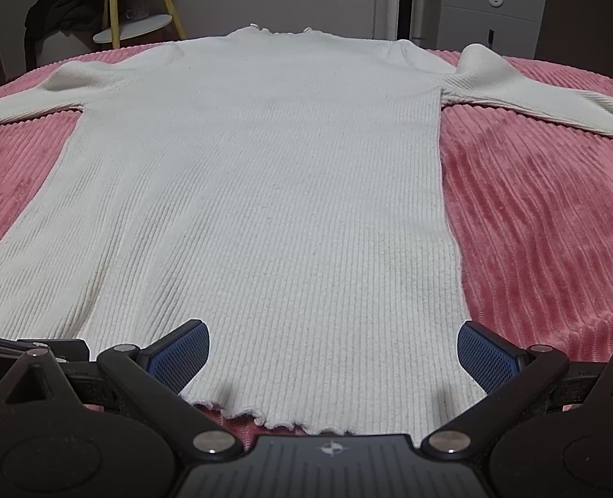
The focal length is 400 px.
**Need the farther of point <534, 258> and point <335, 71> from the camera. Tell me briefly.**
Point <335, 71>, I'd say.

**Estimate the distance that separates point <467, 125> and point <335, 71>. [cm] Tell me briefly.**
The distance is about 16.7 centimetres.

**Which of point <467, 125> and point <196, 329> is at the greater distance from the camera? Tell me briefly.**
The more distant is point <467, 125>.

